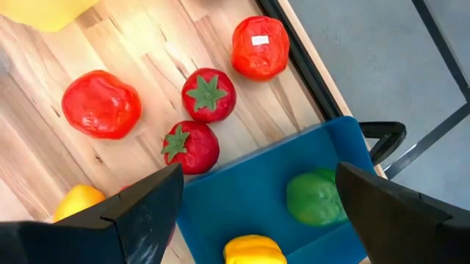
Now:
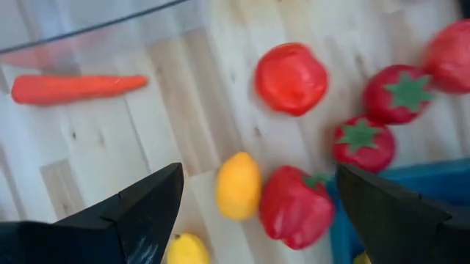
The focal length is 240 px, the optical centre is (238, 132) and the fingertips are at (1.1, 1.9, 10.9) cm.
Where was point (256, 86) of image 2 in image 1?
[68, 119]
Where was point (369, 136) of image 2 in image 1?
[182, 141]
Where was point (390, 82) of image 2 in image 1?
[191, 87]
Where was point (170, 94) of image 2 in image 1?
out of view
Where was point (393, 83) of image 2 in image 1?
[194, 88]
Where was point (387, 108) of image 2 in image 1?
[194, 112]
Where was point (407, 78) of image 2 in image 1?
[202, 80]
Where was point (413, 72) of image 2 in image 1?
[208, 74]
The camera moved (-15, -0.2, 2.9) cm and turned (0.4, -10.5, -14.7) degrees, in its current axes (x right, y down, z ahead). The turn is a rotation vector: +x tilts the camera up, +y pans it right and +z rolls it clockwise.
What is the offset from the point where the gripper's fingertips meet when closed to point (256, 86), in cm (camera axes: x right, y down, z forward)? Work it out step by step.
In image 1: (68, 119)
Lens distortion: small
Without the rotation = (68, 119) rotated by (-0.4, 10.5, 14.7) degrees = (134, 89)
Parallax in x = 134 - 256 = -122 px
Pixels from centre = 134 - 238 = -104 px
Depth = (focal length · move right - pixels from centre · move ahead) / parallax = (240 · (-15) - (-104) · 2.9) / (-122) = (-3600 - (-301.6)) / (-122) = -3298.4 / (-122) = 27.0 cm
Right of the camera = (x - centre x) · depth / focal length = (256 - 238) · 27.0 / 240 = 2.0 cm
Down from the camera = (y - centre y) · depth / focal length = (86 - 132) · 27.0 / 240 = -5.2 cm
From the fingertips = (right, down, depth) - fingertips = (2.0, -5.2, 27.0) - (1.1, 1.9, 10.9) = (0.9, -7.1, 16.1) cm
Is that point where the fingertips would close? no
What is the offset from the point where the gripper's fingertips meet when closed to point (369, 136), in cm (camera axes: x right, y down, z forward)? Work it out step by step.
In image 1: (182, 141)
Lens distortion: small
Without the rotation = (182, 141) rotated by (-0.4, 10.5, 14.7) degrees = (226, 134)
Parallax in x = 226 - 369 = -143 px
Pixels from centre = 226 - 238 = -12 px
Depth = (focal length · move right - pixels from centre · move ahead) / parallax = (240 · (-15) - (-12) · 2.9) / (-143) = (-3600 - (-34.8)) / (-143) = -3565.2 / (-143) = 24.9 cm
Right of the camera = (x - centre x) · depth / focal length = (369 - 238) · 24.9 / 240 = 13.6 cm
Down from the camera = (y - centre y) · depth / focal length = (136 - 132) · 24.9 / 240 = 0.4 cm
From the fingertips = (right, down, depth) - fingertips = (13.6, 0.4, 24.9) - (1.1, 1.9, 10.9) = (12.5, -1.5, 14.0) cm
Is that point where the fingertips would close? no
